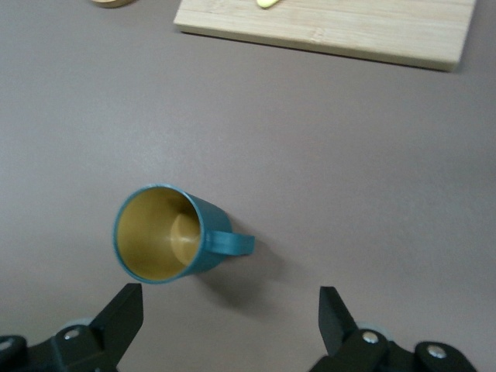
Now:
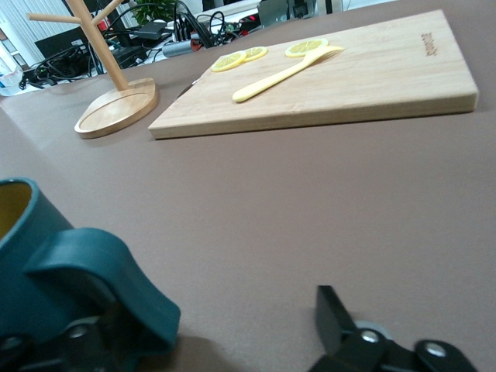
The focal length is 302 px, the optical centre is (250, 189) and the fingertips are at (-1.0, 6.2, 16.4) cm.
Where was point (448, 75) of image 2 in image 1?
[449, 28]
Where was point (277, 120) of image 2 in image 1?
[298, 44]
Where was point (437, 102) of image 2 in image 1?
[427, 62]
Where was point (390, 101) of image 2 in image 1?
[394, 53]
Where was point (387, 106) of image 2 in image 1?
[390, 56]
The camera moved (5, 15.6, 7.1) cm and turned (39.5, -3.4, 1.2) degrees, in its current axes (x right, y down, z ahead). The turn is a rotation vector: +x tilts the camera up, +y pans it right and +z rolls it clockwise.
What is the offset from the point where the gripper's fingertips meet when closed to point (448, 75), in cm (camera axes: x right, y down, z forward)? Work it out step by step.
In image 1: (449, 28)
Lens distortion: small
Corrected for the turn = (449, 28) rotated by (-39.5, 3.4, -1.2) degrees = (452, 245)
Parallax in y = 245 - 75 = 170 px
Pixels from centre = 245 - 189 = 56 px
Depth = (focal length · move down - pixels from centre · move ahead) / parallax = (302 · 15.6 - 56 · 7.1) / 170 = (4711.2 - 397.6) / 170 = 4313.6 / 170 = 25.4 cm
Right of the camera ≈ 16.9 cm
Down from the camera ≈ -9.7 cm
Offset = (right, down, depth) - fingertips = (16.9, -9.7, 25.4) - (-1.0, 6.2, 16.4) = (17.9, -15.9, 9.0) cm
Between the fingers? no
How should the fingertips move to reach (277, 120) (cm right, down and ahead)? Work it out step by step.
In image 1: (298, 44)
Lens distortion: small
Corrected for the turn = (298, 44) rotated by (-39.5, 3.4, -1.2) degrees = (312, 262)
Parallax in y = 262 - 120 = 142 px
Pixels from centre = 262 - 189 = 73 px
Depth = (focal length · move down - pixels from centre · move ahead) / parallax = (302 · 15.6 - 73 · 7.1) / 142 = (4711.2 - 518.3) / 142 = 4192.9 / 142 = 29.5 cm
Right of the camera = (x - centre x) · depth / focal length = (277 - 250) · 29.5 / 302 = 2.6 cm
Down from the camera = (y - centre y) · depth / focal length = (120 - 189) · 29.5 / 302 = -6.7 cm
Offset = (right, down, depth) - fingertips = (2.6, -6.7, 29.5) - (-1.0, 6.2, 16.4) = (3.6, -12.9, 13.1) cm
Between the fingers? no
